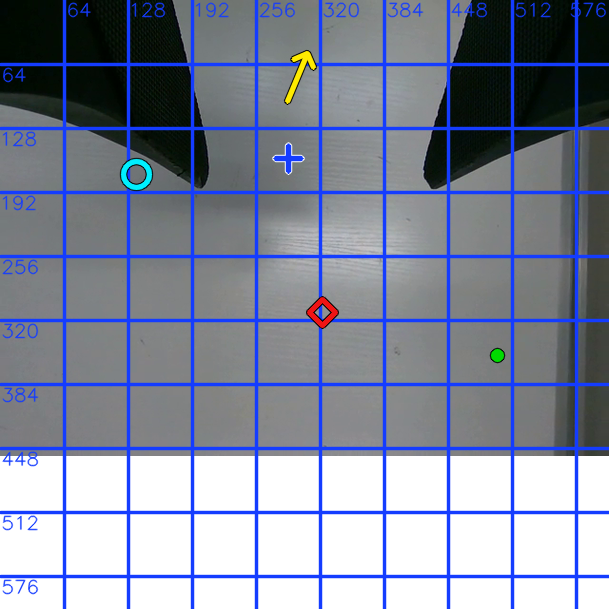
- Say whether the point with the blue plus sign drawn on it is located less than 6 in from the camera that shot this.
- No
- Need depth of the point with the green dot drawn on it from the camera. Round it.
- ~13 in
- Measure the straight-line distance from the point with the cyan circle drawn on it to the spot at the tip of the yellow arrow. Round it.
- ~7 in
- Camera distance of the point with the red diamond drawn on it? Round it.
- ~13 in
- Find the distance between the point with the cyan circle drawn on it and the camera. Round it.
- ~12 in
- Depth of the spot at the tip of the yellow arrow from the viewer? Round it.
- ~13 in
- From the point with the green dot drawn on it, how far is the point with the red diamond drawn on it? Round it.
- ~7 in
